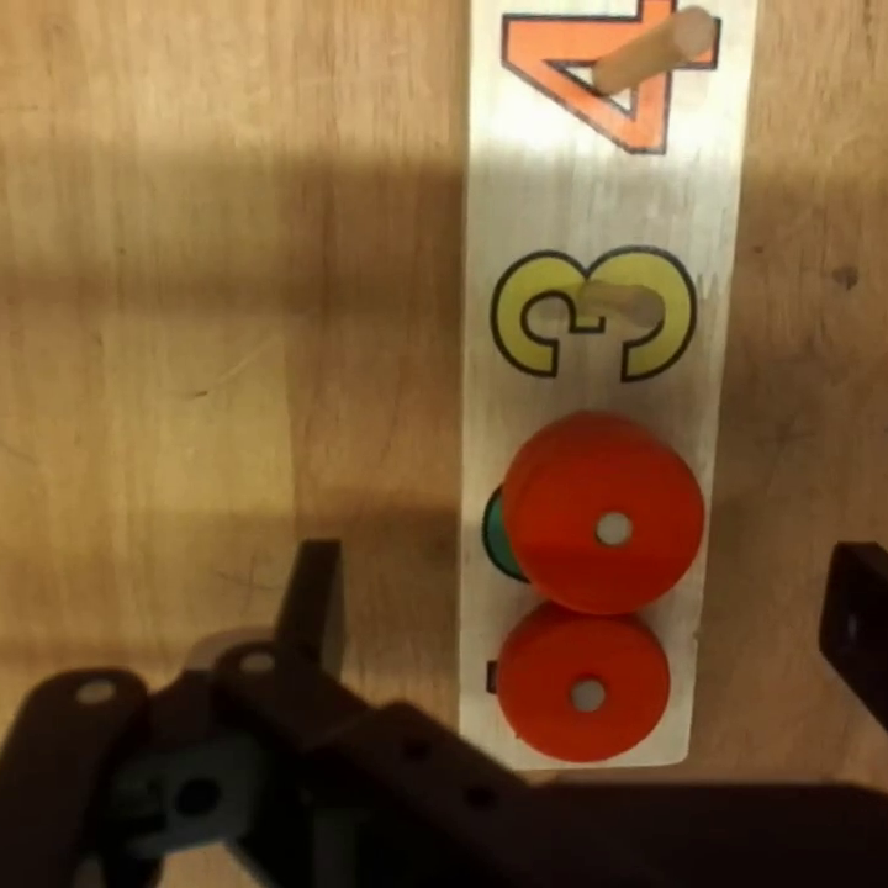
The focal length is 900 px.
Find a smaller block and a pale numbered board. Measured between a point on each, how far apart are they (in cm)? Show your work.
Smaller block: pixel (566, 727), depth ~ 19.2 cm
Pale numbered board: pixel (600, 202), depth ~ 17.6 cm
Difference across the image ~ 10.7 cm
Depth difference = 19.2 - 17.6 = 1.6 cm
Distance = sqrt(difference across the image**2 + depth difference**2) = sqrt(10.7**2 + 1.6**2) = 10.8 cm
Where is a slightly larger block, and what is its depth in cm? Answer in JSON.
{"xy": [574, 493], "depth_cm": 16.8}
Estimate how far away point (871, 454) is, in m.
0.204
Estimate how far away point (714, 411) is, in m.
0.187
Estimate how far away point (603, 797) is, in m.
0.093
